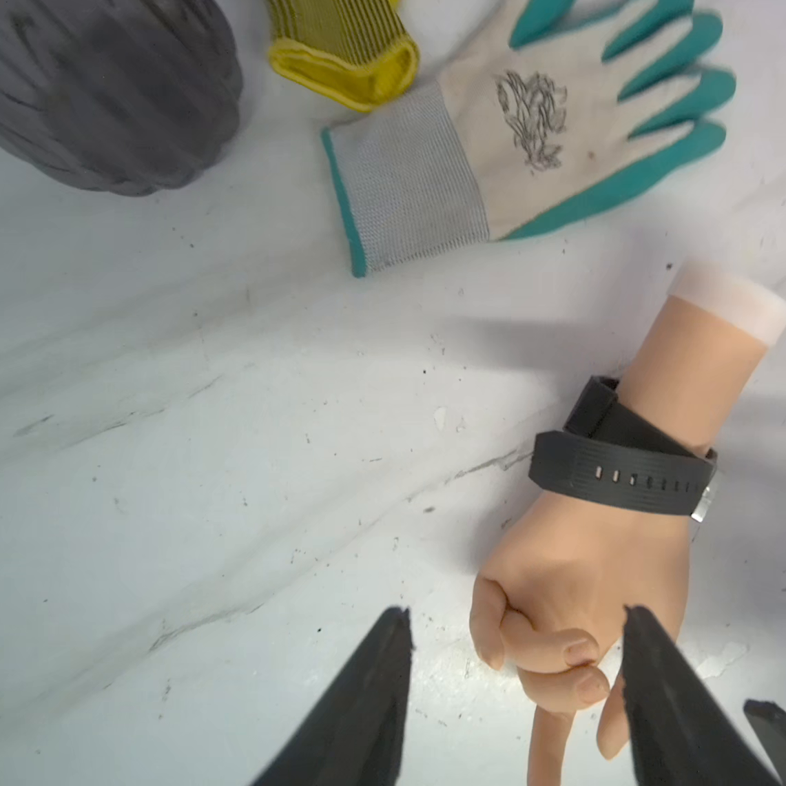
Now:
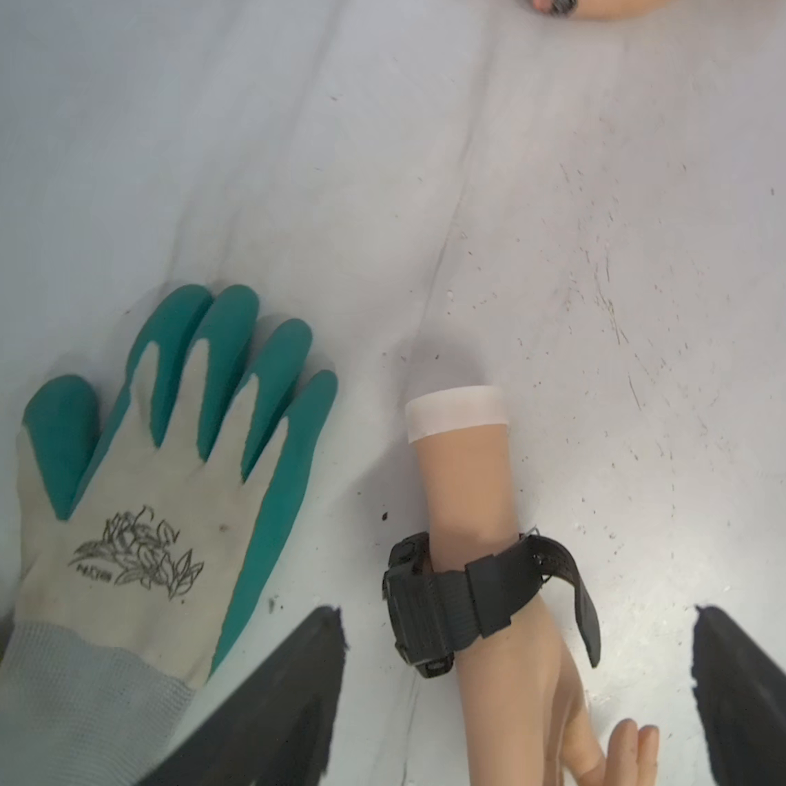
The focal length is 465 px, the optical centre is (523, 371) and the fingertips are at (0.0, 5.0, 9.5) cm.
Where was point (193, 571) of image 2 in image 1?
[552, 161]
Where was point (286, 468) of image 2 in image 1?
[655, 160]
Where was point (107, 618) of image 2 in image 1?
[480, 134]
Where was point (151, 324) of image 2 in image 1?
out of view
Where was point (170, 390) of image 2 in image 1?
[637, 36]
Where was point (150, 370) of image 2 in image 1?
[638, 11]
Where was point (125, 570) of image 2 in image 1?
[516, 117]
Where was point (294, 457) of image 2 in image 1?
[664, 160]
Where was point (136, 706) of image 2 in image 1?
[448, 207]
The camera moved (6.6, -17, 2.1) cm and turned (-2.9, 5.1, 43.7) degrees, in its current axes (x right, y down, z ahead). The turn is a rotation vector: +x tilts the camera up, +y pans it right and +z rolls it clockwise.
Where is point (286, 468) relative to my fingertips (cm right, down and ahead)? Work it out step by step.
In image 1: (655, 160)
Lens distortion: small
Without the rotation = (655, 160) rotated by (2.9, -5.1, -43.7) degrees = (425, 115)
Shift in y = 115 - 468 = -353 px
Pixels from centre = 115 - 371 = -256 px
Depth = (focal length * move down - pixels from centre * move ahead) / shift = (465 * (-17) - (-256) * 2.1) / (-353) = (-7905 - (-537.6)) / (-353) = -7367.4 / (-353) = 20.9 cm
Right of the camera ~ -10.7 cm
Down from the camera ~ 4.1 cm
Offset = (right, down, depth) - fingertips = (-10.7, 4.1, 20.9) - (0.0, 5.0, 9.5) = (-10.7, -0.9, 11.4) cm
Is that point where the fingertips would close? no
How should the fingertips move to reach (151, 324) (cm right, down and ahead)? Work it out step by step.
In image 1: out of view, so can't triangulate
Depth by eye ~ 20.8 cm
Right of the camera ~ -16.6 cm
Down from the camera ~ -1.9 cm
Offset = (right, down, depth) - fingertips = (-16.6, -1.9, 20.8) - (0.0, 5.0, 9.5) = (-16.6, -6.9, 11.3) cm
Is that point where the fingertips would close? no
